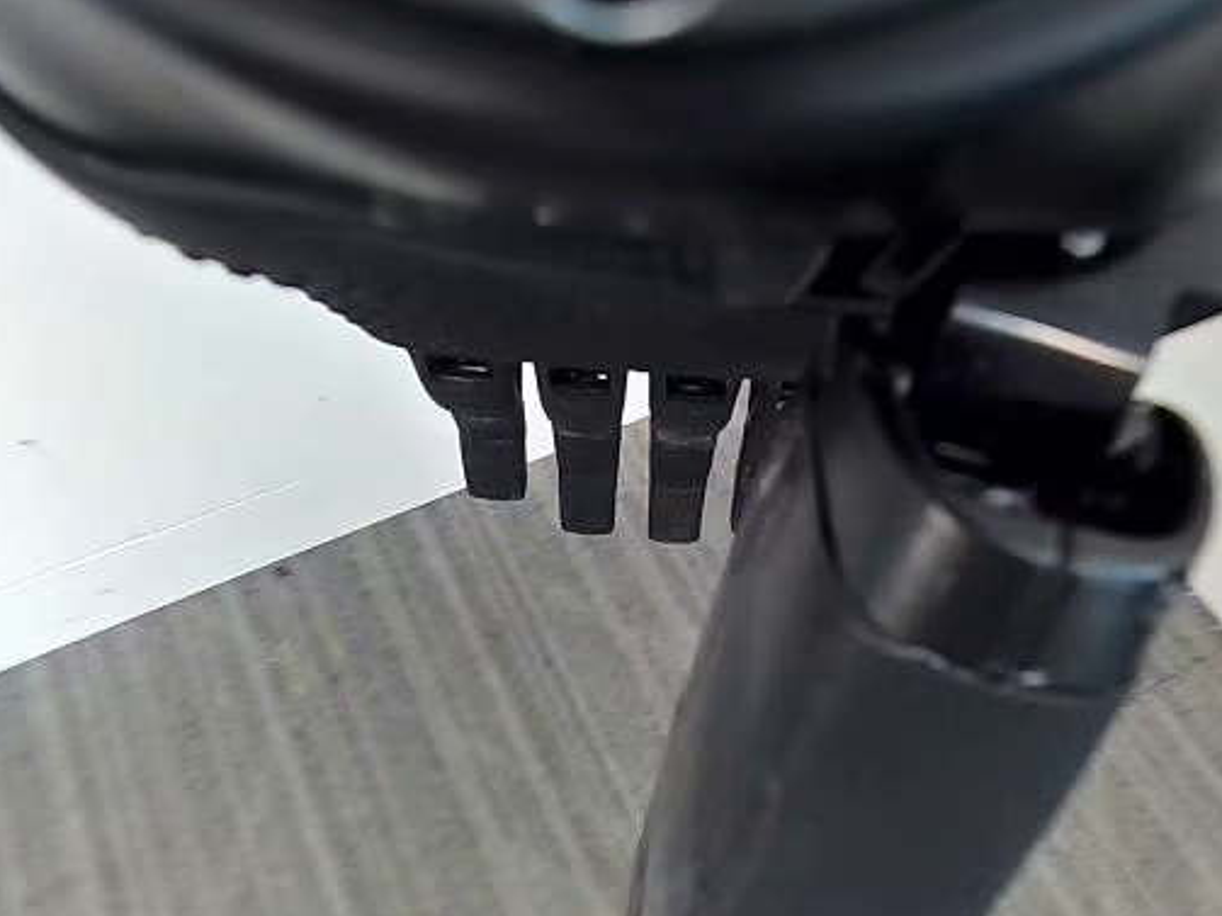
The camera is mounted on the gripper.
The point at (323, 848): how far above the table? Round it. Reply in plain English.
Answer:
Relative to the table, the height of the point at (323, 848) is 0 centimeters.
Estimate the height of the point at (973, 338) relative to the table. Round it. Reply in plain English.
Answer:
Relative to the table, the height of the point at (973, 338) is 58 centimeters.
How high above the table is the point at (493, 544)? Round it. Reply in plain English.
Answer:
The point at (493, 544) is 0 centimeters above the table.
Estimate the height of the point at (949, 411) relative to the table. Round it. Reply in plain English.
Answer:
Measured up from the table, the point at (949, 411) is at 57 centimeters.
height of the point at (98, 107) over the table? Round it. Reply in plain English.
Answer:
The point at (98, 107) is 58 centimeters above the table.
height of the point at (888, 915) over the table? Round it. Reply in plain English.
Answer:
The point at (888, 915) is 54 centimeters above the table.
